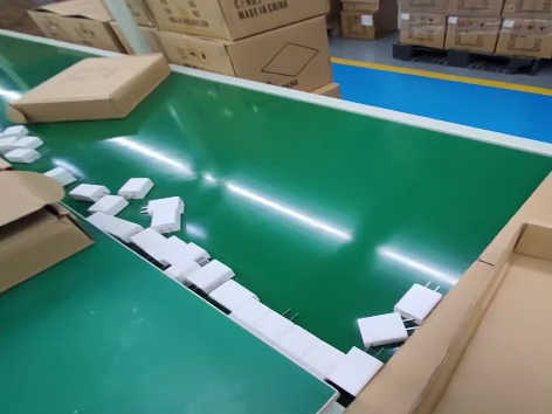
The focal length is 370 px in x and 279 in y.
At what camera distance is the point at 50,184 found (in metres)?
0.479

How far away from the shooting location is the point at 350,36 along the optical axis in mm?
3360

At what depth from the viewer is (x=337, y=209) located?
1433 mm

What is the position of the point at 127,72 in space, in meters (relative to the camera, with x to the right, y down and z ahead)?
(-0.368, -0.454, 1.086)

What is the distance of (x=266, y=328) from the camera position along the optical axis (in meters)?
0.402

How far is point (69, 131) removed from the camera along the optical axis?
114.9 centimetres

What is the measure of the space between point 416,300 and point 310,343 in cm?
13.0

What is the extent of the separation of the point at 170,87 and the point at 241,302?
1.150m

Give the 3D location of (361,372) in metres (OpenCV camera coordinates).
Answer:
(0.082, 0.210, 0.335)

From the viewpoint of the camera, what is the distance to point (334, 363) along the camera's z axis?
1.146 ft

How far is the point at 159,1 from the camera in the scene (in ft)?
3.797

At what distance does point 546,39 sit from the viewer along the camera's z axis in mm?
1972

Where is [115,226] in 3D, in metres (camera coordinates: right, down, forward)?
(-0.236, 0.042, 0.621)

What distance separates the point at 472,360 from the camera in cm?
31.6
